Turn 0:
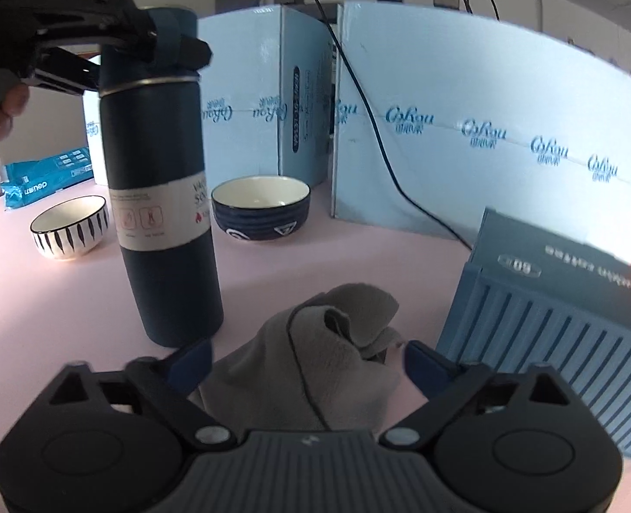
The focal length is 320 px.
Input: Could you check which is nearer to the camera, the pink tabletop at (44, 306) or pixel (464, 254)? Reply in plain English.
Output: The nearer one is the pink tabletop at (44, 306).
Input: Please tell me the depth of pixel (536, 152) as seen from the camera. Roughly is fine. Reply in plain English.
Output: Looks like 0.29 m.
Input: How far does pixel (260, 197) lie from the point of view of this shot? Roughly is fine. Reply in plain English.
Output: Its depth is about 0.40 m.
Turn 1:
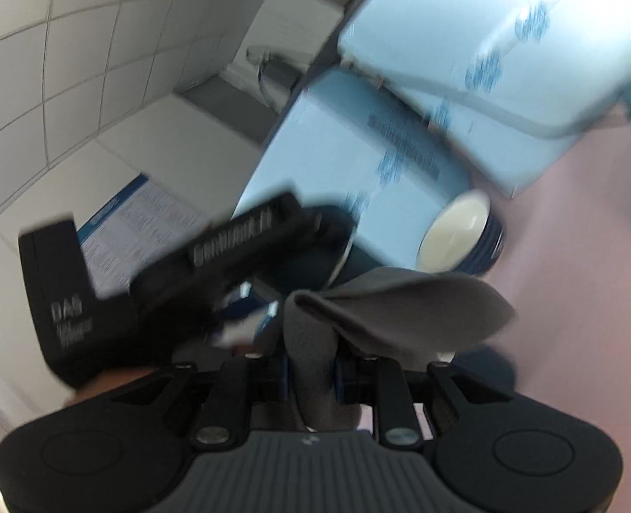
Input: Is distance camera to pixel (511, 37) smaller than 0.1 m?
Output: no
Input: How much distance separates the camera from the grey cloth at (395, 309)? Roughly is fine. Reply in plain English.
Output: I'd say 0.11 m.
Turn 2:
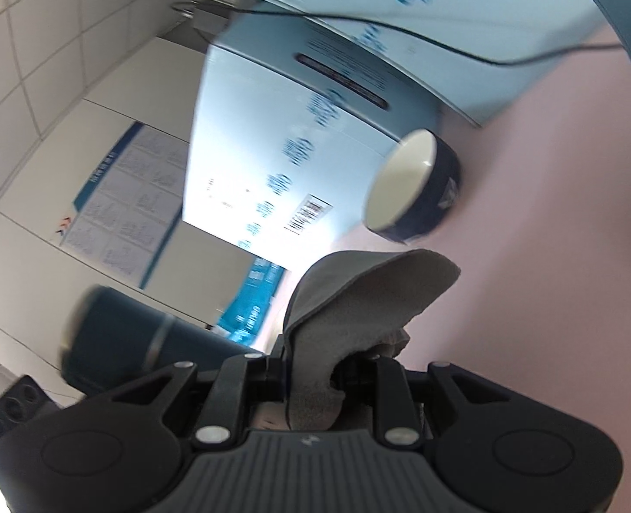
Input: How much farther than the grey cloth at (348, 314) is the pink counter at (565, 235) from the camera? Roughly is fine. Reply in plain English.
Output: I'd say 0.04 m.
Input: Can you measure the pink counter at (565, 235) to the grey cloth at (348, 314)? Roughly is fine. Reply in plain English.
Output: About 0.15 m.
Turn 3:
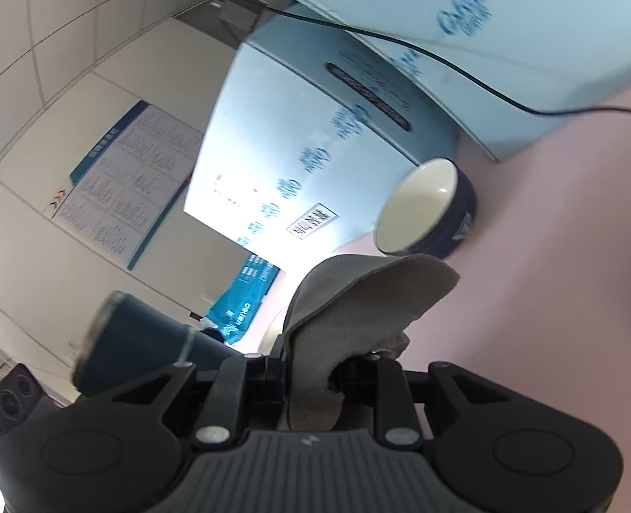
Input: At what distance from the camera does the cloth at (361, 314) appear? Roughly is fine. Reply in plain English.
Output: It's about 0.11 m away.
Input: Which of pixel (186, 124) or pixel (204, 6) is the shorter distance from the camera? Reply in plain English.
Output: Pixel (186, 124) is closest.
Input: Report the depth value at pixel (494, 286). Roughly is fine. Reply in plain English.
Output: Depth: 0.22 m.
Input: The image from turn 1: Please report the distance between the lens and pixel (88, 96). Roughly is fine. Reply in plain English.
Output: Around 1.74 m.
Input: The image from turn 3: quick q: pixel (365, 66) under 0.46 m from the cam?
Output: yes
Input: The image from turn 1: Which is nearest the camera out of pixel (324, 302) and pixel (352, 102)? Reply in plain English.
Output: Pixel (324, 302) is closer to the camera.
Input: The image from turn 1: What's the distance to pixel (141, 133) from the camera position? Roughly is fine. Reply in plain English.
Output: Somewhere near 2.47 m.
